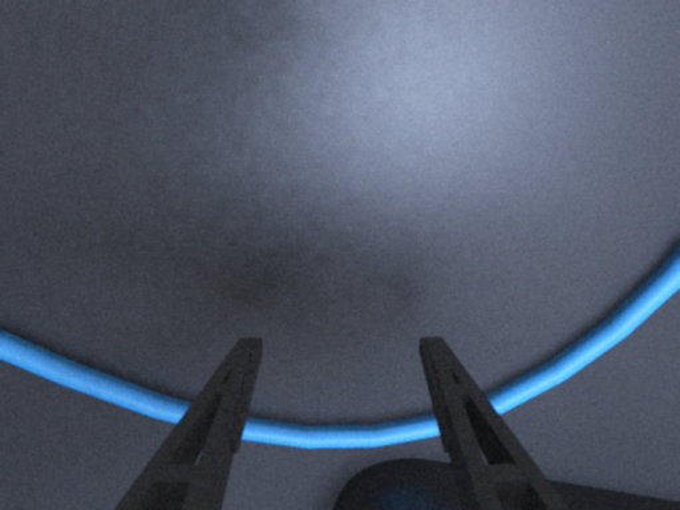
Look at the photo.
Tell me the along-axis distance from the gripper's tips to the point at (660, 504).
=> 0.8 inches
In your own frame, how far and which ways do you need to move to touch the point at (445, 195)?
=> 1.1 inches right, 1.3 inches up and 0.7 inches forward
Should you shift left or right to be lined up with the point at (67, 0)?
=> left
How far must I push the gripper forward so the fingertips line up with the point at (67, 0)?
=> 0.5 inches
